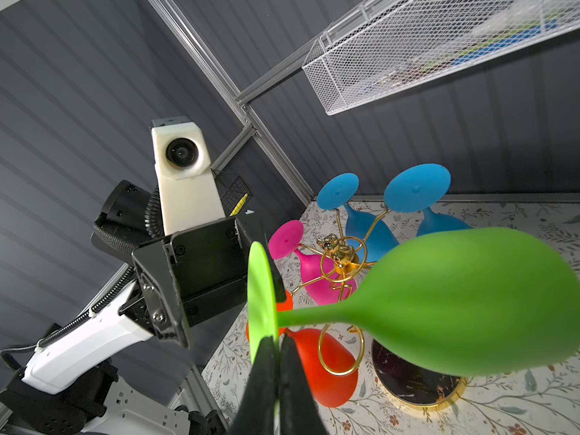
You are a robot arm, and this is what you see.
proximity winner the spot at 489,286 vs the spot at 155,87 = the spot at 489,286
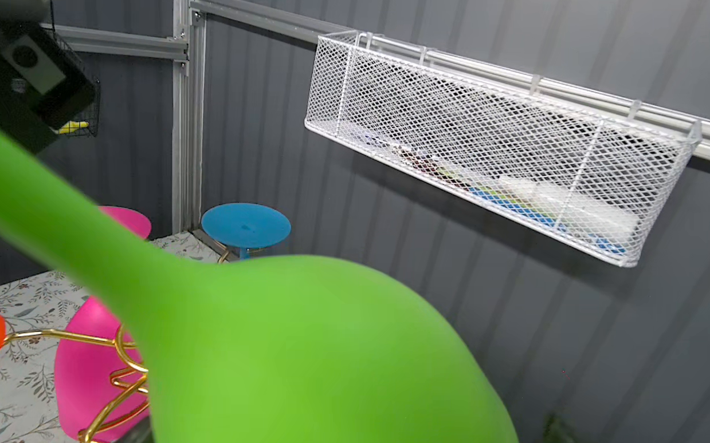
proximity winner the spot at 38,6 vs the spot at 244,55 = the spot at 38,6
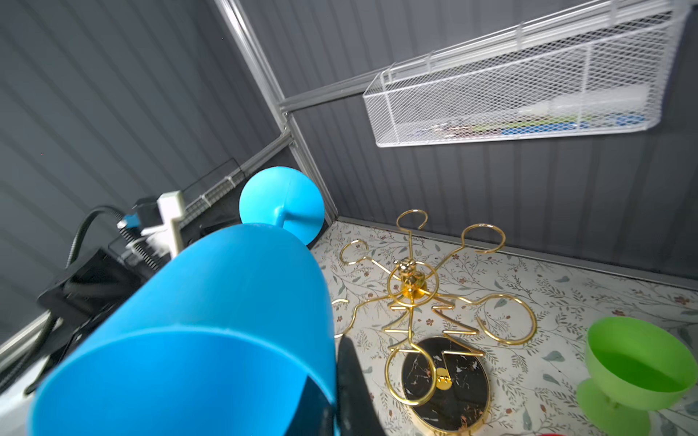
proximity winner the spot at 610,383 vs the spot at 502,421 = the spot at 610,383
